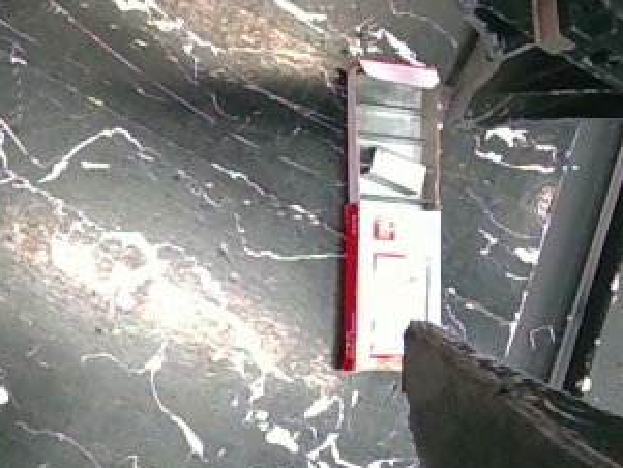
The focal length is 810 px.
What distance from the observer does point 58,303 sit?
28.5cm

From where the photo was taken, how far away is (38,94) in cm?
28.8

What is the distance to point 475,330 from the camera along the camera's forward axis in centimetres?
36.8

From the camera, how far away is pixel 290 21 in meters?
0.339

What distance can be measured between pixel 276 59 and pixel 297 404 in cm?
14.1

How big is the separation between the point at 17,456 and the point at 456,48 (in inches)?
10.04

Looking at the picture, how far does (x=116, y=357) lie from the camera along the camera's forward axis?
11.56 inches

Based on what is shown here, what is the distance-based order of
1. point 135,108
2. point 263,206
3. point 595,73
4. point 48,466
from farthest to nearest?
1. point 263,206
2. point 135,108
3. point 48,466
4. point 595,73

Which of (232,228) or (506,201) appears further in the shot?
(506,201)

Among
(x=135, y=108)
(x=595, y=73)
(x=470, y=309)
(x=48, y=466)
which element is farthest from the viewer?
(x=470, y=309)

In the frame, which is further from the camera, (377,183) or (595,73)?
(377,183)

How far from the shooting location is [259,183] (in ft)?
1.071

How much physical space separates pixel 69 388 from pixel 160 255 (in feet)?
0.197

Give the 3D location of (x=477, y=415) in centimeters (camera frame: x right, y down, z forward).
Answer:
(2.2, 2.5, 11.7)

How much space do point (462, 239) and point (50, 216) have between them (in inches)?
7.11

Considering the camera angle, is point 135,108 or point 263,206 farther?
point 263,206

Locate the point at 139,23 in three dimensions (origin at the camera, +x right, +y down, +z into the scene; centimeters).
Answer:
(-6.7, -8.2, 30.9)

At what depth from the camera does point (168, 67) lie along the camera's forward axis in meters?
0.313

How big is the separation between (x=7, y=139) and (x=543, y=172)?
0.796 ft

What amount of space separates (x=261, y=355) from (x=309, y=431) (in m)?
0.037

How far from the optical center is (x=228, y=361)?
314 millimetres

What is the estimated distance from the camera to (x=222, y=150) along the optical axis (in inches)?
12.61

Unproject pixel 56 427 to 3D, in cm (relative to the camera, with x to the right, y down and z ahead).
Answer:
(-9.2, 7.0, 28.1)
